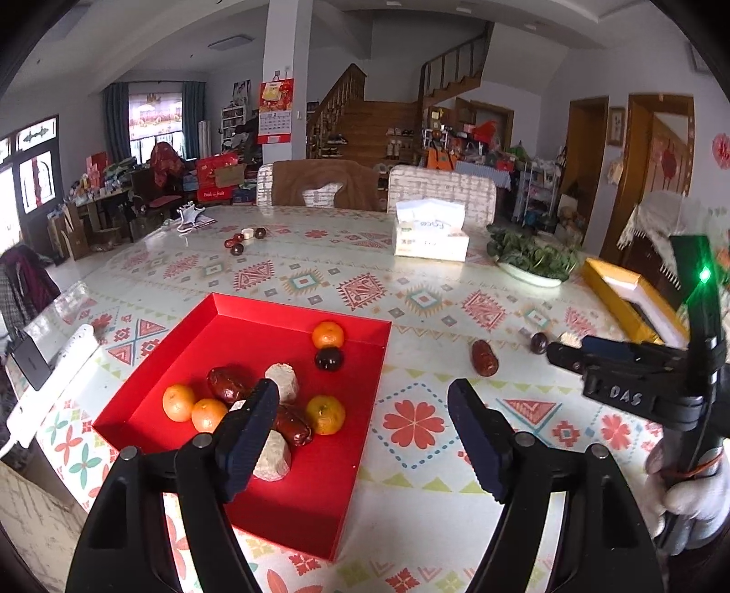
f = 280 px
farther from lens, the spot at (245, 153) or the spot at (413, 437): The spot at (245, 153).
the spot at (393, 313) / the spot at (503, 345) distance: 15cm.
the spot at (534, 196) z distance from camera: 324cm.
